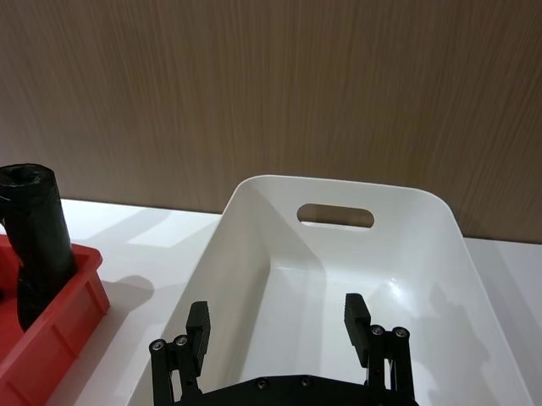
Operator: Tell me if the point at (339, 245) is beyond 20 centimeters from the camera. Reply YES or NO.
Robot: YES
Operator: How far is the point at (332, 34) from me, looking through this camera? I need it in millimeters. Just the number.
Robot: 326
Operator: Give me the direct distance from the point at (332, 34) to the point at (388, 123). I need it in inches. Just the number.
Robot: 4.5
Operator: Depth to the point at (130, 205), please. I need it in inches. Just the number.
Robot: 19.9
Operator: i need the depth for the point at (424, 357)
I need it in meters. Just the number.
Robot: 0.291
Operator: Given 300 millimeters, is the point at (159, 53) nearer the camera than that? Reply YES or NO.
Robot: NO
